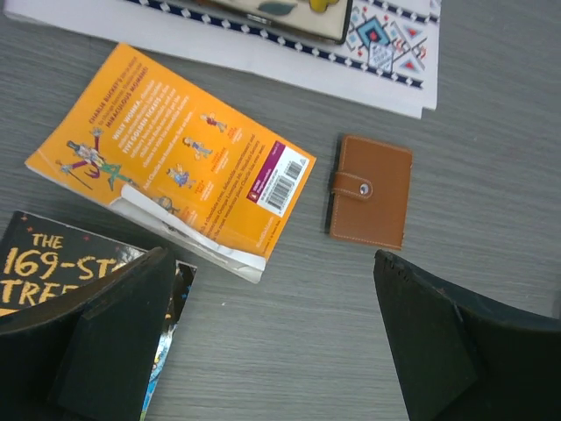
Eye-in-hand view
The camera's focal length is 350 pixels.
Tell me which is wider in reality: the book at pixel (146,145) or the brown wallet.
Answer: The book
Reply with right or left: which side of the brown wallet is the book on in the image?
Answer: Left
